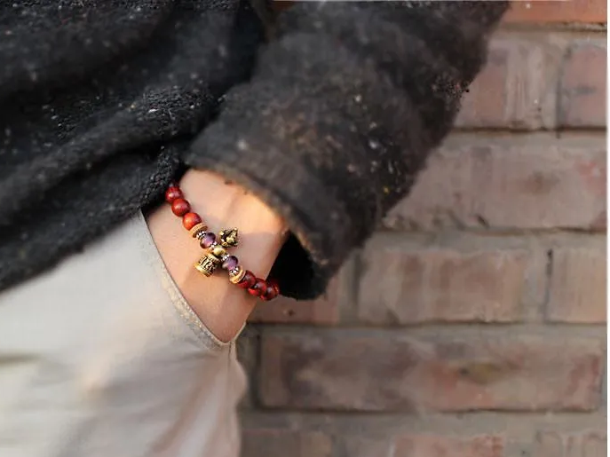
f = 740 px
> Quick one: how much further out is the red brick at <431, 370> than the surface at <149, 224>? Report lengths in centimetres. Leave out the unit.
17.6
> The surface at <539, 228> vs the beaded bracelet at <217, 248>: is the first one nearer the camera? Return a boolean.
false
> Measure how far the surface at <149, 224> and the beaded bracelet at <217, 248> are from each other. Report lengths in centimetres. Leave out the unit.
3.9
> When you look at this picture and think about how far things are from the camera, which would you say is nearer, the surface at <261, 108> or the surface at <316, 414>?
surface at <261, 108>
